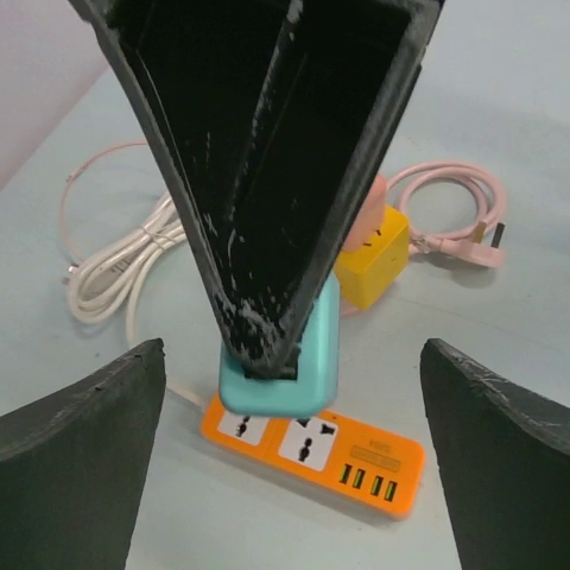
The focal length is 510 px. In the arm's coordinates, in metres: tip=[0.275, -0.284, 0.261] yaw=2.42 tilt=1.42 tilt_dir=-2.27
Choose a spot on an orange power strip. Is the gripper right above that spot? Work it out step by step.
Orange power strip: pixel (358, 460)
Where the gripper would land: (291, 350)
Gap right in the image ≈ -0.001 m
Gap up in the image ≈ 0.016 m, after correcting for the viewing angle (in raw pixels, the point is below the landing spot)
Image right, in the arm's axes = (cos(yaw), sin(yaw)) = (cos(2.42), sin(2.42)) = (-0.751, 0.661)
Image up, in the arm's axes = (-sin(yaw), cos(yaw)) = (-0.661, -0.751)
Move = gap right × image right + gap up × image up = -0.001 × (-0.751, 0.661) + 0.016 × (-0.661, -0.751) = (-0.010, -0.013) m
New position = tip + move = (0.275, -0.284) + (-0.010, -0.013) = (0.265, -0.297) m
Distance to move = √((-0.010)² + (-0.013)²) = 0.016 m
Lined up (within 0.02 m)? 0.016 < 0.02, so yes
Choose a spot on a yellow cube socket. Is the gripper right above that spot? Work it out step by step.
Yellow cube socket: pixel (368, 267)
Where the gripper would land: (291, 350)
Gap right in the image ≈ 0.020 m
Gap up in the image ≈ 0.133 m
Image right, in the arm's axes = (cos(yaw), sin(yaw)) = (cos(2.42), sin(2.42)) = (-0.751, 0.661)
Image up, in the arm's axes = (-sin(yaw), cos(yaw)) = (-0.661, -0.751)
Move = gap right × image right + gap up × image up = 0.020 × (-0.751, 0.661) + 0.133 × (-0.661, -0.751) = (-0.103, -0.087) m
New position = tip + move = (0.275, -0.284) + (-0.103, -0.087) = (0.172, -0.371) m
Distance to move = √((-0.103)² + (-0.087)²) = 0.135 m
Lined up (within 0.02 m)? 0.135 ≥ 0.02, so no
